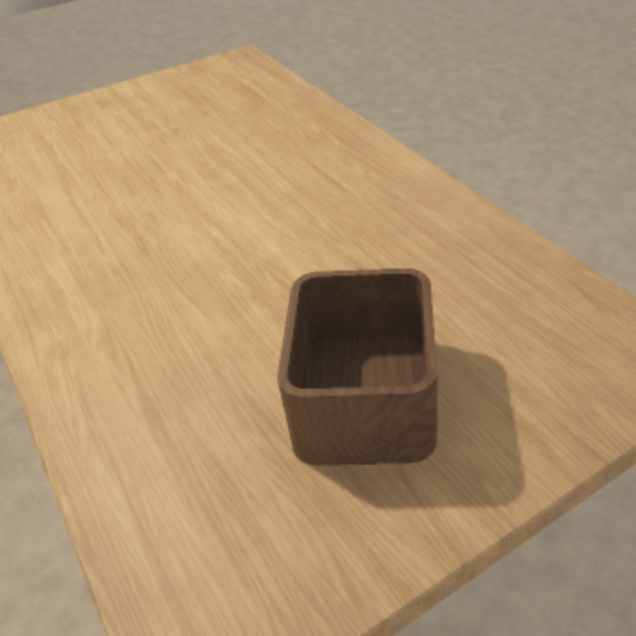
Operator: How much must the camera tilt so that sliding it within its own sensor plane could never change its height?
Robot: 48°
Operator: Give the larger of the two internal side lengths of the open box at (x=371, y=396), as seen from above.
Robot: 5.3 inches
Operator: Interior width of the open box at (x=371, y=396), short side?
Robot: 4.3 inches
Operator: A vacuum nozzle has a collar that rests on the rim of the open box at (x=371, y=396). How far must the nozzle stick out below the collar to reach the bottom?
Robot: 3.1 inches
